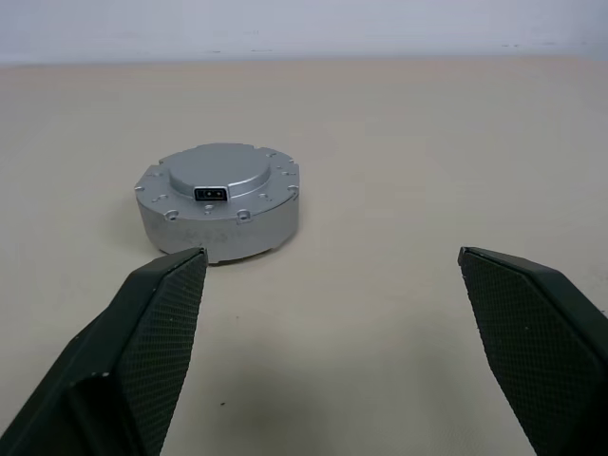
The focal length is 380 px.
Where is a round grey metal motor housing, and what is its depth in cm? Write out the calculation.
Pixel: (224, 199)
Edge pixels: (138, 203), (297, 203)
Size in pixels = 297 − 138 = 159 px
Real size ≈ 8.3 cm
Depth = focal length × real size ÷ size in pixels = 380 × 8.3 ÷ 159 = 19.8 cm
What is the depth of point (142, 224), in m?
0.21
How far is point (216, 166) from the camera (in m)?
0.21
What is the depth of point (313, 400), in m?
0.13
